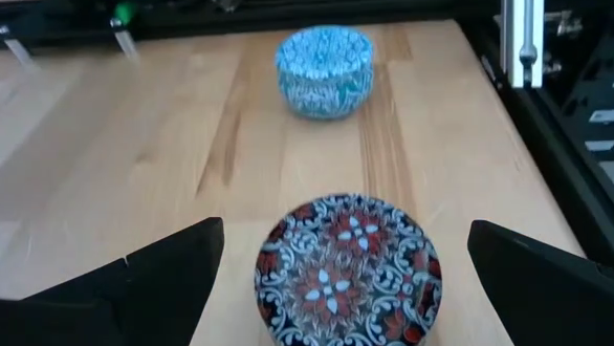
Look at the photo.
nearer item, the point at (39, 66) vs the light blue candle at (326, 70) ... the light blue candle at (326, 70)
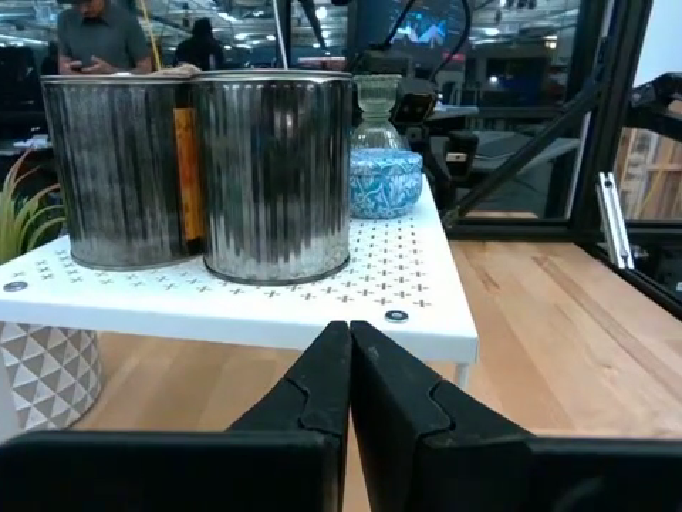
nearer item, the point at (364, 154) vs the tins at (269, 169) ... the tins at (269, 169)
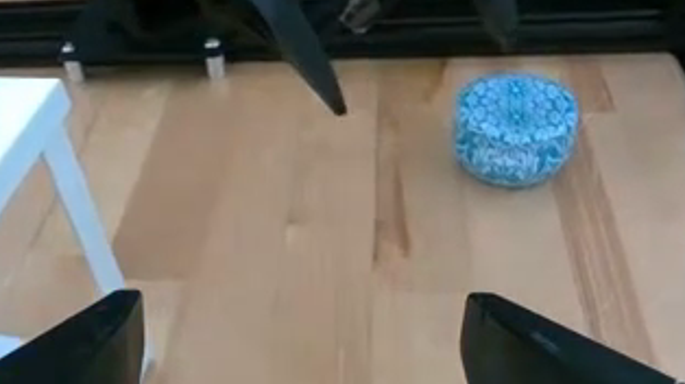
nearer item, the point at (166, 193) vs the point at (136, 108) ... the point at (166, 193)
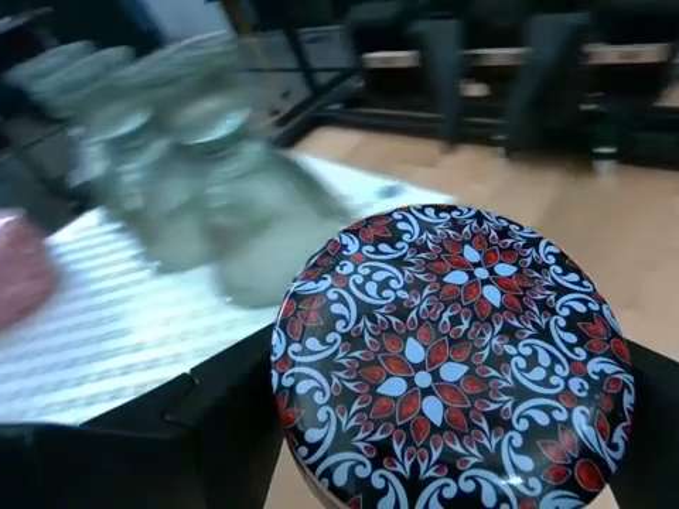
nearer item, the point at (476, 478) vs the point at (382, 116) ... the point at (476, 478)
